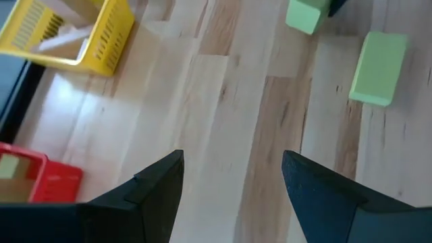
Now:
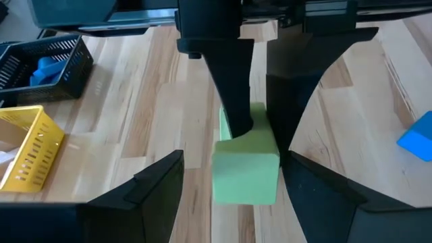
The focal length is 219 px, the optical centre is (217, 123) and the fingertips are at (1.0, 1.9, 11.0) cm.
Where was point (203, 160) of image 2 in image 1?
[300, 72]
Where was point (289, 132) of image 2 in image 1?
out of view
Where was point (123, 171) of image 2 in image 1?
[200, 69]
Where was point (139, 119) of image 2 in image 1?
[221, 13]
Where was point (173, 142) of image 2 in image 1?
[262, 46]
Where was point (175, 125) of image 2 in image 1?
[267, 26]
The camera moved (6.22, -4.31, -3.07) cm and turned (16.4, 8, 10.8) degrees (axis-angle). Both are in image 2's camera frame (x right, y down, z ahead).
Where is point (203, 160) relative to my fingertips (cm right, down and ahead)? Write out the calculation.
Match in image 1: (300, 72)
Lens distortion: small
Without the rotation = (300, 72) rotated by (-16.4, -8, -10.8) degrees = (260, 125)
Disparity in x = 260 - 203 = 57 px
Pixels from centre = 260 - 217 = 43 px
Depth = (focal length × move right - pixels from centre × move ahead) / disparity = (219 × 6.22 - 43 × (-3.07)) / 57 = (1362.18 - (-132.01)) / 57 = 1494.19 / 57 = 26.2 cm
Right of the camera = (x - centre x) × depth / focal length = (203 - 217) × 26.2 / 219 = -1.7 cm
Down from the camera = (y - centre y) × depth / focal length = (160 - 123) × 26.2 / 219 = 4.4 cm
From the fingertips = (right, down, depth) - fingertips = (-1.7, 4.4, 26.2) - (1.0, 1.9, 11.0) = (-2.7, 2.5, 15.2) cm
Would closing now pinch that exact spot? no
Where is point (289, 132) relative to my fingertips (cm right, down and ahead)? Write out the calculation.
Match in image 1: out of view, so can't triangulate
Depth by eye ≈ 11.6 cm
Right of the camera = (x - centre x) × depth / focal length = (289 - 217) × 11.6 / 219 = 3.8 cm
Down from the camera = (y - centre y) × depth / focal length = (132 - 123) × 11.6 / 219 = 0.5 cm
From the fingertips = (right, down, depth) - fingertips = (3.8, 0.5, 11.6) - (1.0, 1.9, 11.0) = (2.8, -1.4, 0.6) cm
Would closing now pinch that exact spot? maybe
